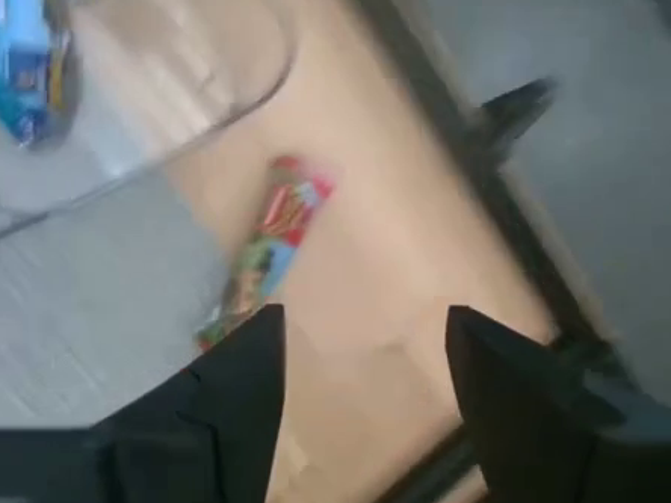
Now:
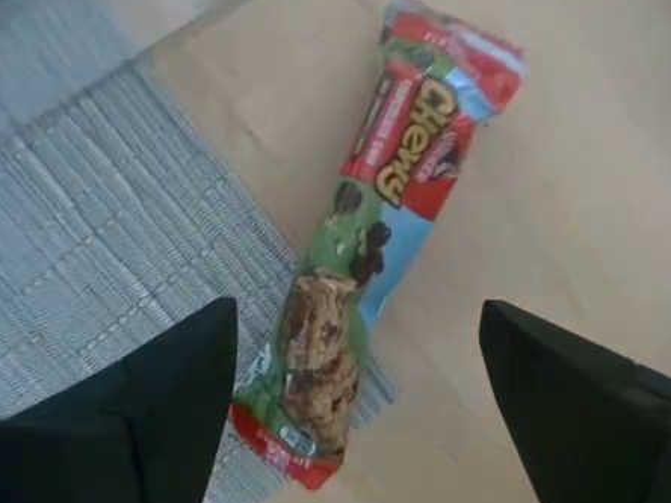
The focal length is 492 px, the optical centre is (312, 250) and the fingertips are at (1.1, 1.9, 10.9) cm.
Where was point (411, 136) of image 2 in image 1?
[285, 211]
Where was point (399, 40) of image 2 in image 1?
[279, 170]
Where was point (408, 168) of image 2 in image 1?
[284, 225]
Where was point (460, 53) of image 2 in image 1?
[309, 176]
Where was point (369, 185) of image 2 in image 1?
[266, 232]
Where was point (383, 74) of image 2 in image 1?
[272, 184]
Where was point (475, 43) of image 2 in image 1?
[316, 172]
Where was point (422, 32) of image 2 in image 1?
[288, 167]
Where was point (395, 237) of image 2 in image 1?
[278, 254]
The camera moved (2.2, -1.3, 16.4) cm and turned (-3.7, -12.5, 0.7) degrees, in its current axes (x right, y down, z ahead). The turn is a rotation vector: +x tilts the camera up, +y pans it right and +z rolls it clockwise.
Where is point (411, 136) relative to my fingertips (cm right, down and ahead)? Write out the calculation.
Match in image 1: (285, 211)
Lens distortion: small
With the camera's turn undone = (285, 211) rotated by (3.7, 12.5, -0.7) degrees = (393, 178)
Disparity in y = 178 - 136 = 42 px
Pixels from centre = 178 - 250 = -72 px
Depth = (focal length × move down - pixels from centre × move ahead) / disparity = (492 × (-1.3) - (-72) × 16.4) / 42 = (-639.6 - (-1180.8)) / 42 = 541.2 / 42 = 12.9 cm
Right of the camera = (x - centre x) × depth / focal length = (411 - 312) × 12.9 / 492 = 2.6 cm
Down from the camera = (y - centre y) × depth / focal length = (136 - 250) × 12.9 / 492 = -3.0 cm
From the fingertips = (right, down, depth) - fingertips = (2.6, -3.0, 12.9) - (1.1, 1.9, 10.9) = (1.5, -4.9, 2.0) cm
Between the fingers? no
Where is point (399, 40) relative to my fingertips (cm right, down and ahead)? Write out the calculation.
Match in image 1: (279, 170)
Lens distortion: small
With the camera's turn undone = (279, 170) rotated by (3.7, 12.5, -0.7) degrees = (386, 136)
Disparity in y = 136 - 40 = 96 px
Pixels from centre = 136 - 250 = -114 px
Depth = (focal length × move down - pixels from centre × move ahead) / disparity = (492 × (-1.3) - (-114) × 16.4) / 96 = (-639.6 - (-1869.6)) / 96 = 1230 / 96 = 12.8 cm
Right of the camera = (x - centre x) × depth / focal length = (399 - 312) × 12.8 / 492 = 2.3 cm
Down from the camera = (y - centre y) × depth / focal length = (40 - 250) × 12.8 / 492 = -5.5 cm
From the fingertips = (right, down, depth) - fingertips = (2.3, -5.5, 12.8) - (1.1, 1.9, 10.9) = (1.2, -7.4, 1.9) cm
Between the fingers? no
